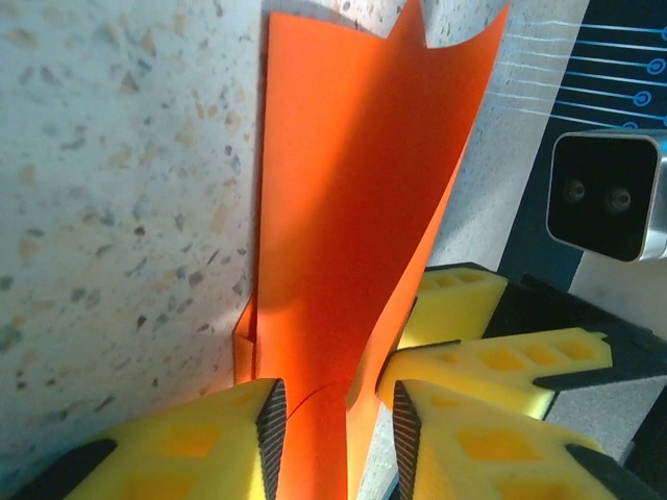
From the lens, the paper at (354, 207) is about 0.104 m away.
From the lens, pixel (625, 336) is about 0.122 m away.
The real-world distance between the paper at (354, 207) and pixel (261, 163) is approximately 0.034 m.
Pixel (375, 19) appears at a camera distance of 0.094 m.
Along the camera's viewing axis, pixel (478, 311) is 0.158 m out.
